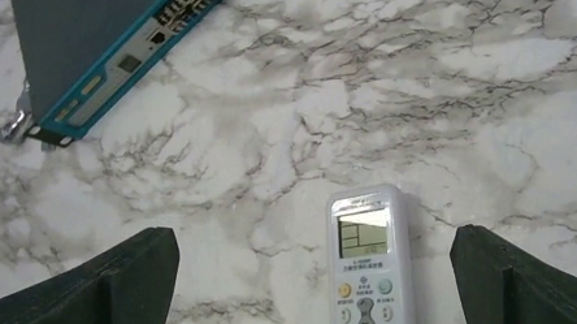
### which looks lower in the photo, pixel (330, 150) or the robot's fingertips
the robot's fingertips

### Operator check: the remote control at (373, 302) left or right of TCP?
right

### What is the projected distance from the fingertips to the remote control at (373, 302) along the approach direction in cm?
4.5 centimeters

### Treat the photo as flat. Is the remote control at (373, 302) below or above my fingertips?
below

